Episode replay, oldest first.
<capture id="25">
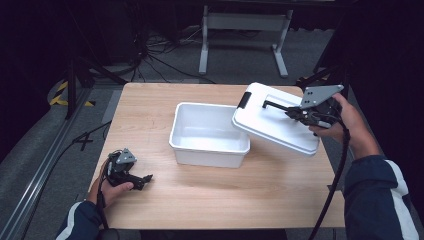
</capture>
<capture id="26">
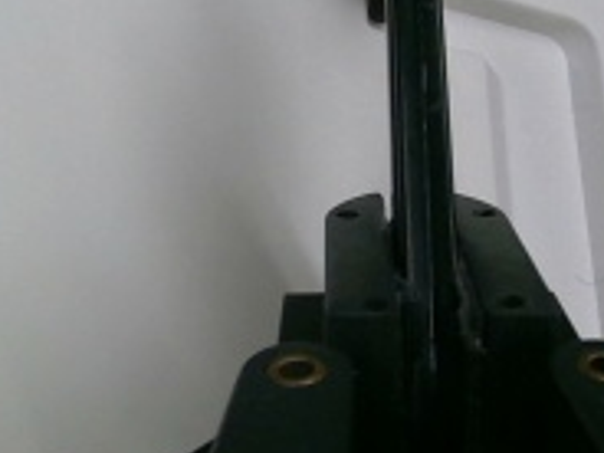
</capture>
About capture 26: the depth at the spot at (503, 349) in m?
0.076m
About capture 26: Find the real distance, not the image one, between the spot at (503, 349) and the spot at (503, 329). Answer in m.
0.002m
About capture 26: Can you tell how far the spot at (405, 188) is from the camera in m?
0.092m
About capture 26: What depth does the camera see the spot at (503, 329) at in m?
0.076m
